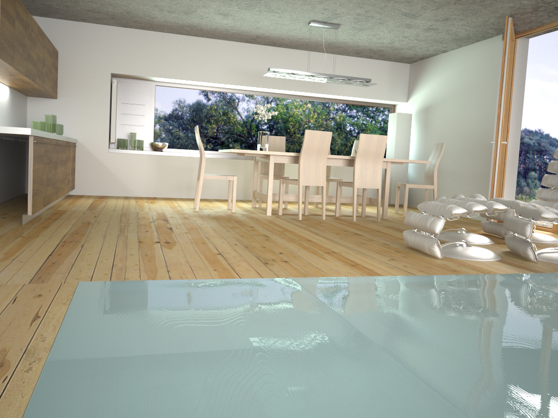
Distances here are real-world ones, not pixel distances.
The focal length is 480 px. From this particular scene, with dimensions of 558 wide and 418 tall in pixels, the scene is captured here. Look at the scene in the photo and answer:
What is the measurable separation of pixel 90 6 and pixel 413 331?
19.0 ft

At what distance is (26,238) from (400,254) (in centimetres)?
271

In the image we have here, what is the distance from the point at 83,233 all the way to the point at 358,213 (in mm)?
3861

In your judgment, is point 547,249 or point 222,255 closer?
point 222,255

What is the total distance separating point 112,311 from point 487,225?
4165 mm

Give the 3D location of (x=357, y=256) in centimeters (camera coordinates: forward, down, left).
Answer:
(345, 44, -56)

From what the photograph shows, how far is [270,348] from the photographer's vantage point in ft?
5.49

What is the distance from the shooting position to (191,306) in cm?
209

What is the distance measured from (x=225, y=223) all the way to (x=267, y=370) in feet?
10.9

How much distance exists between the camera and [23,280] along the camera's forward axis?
7.73ft

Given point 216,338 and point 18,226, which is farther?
point 18,226

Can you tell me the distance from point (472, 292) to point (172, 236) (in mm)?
2290

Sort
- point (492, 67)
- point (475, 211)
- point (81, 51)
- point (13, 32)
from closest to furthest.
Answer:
point (475, 211) < point (13, 32) < point (492, 67) < point (81, 51)

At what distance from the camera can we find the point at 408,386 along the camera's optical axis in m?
1.44

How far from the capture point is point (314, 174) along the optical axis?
218 inches

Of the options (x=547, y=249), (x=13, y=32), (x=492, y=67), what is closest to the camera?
(x=547, y=249)

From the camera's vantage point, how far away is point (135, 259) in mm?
2951

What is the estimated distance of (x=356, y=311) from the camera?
215 cm

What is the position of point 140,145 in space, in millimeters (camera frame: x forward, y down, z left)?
(7352, -754, 2103)

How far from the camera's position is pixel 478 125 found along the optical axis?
21.8 feet

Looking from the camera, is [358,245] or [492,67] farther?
[492,67]

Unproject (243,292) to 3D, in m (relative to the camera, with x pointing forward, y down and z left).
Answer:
(2.36, 0.48, 0.17)

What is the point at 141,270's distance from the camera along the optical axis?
270 cm
